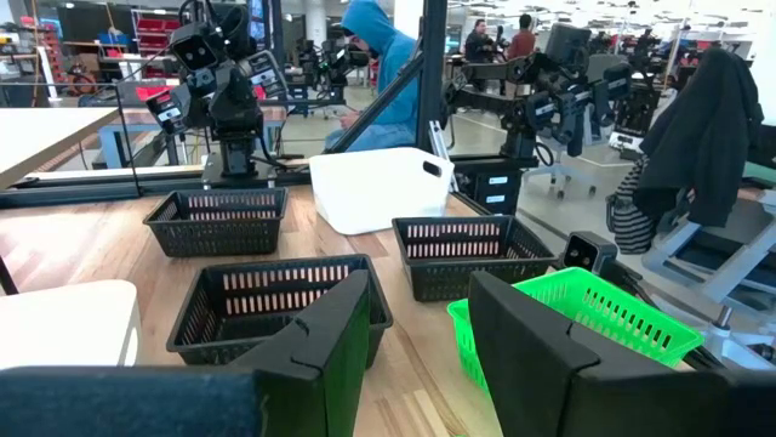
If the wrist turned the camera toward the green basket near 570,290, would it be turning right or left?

Right

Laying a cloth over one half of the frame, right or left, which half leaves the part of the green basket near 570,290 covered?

Right

